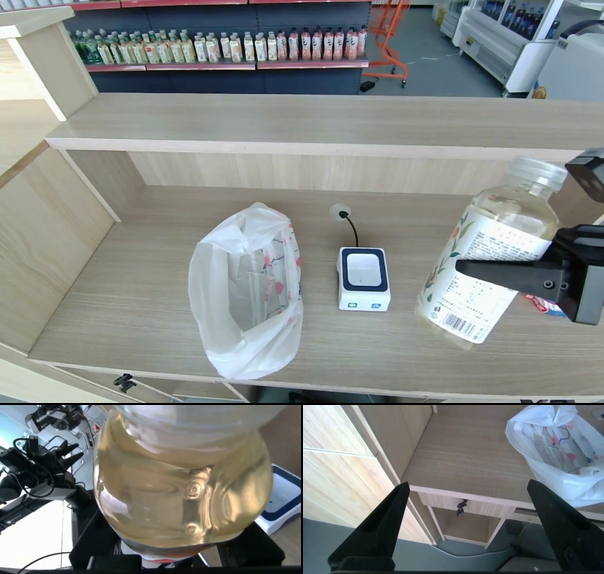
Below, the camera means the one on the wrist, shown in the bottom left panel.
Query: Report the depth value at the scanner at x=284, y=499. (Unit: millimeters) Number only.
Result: 280
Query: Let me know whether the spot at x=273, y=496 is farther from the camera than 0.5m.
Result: no
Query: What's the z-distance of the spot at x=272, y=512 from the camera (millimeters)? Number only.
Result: 283
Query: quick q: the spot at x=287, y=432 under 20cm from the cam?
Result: no
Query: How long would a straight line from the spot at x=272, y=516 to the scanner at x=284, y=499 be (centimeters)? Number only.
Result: 3.9
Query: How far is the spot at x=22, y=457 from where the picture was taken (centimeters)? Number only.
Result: 44.9
